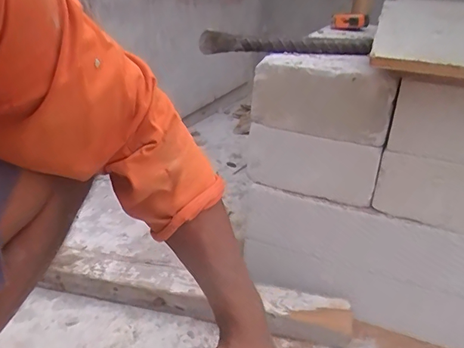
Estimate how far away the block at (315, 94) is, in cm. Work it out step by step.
Edge pixels: (253, 83), (393, 104)
Actual size ≈ 21.1 cm
Apparent size = √((393 − 253)² + (104 − 83)²) = 142 px
Focal length ≈ 420 px
Distance from the camera = focal length × actual size ÷ apparent size = 420 × 21.1 ÷ 142 = 62.4 cm
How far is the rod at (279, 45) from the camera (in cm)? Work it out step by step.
Edge pixels: (199, 42), (372, 42)
Actual size ≈ 26.6 cm
Apparent size = 372 − 199 = 173 px
Distance from the camera = focal length × actual size ÷ apparent size = 420 × 26.6 ÷ 173 = 64.6 cm
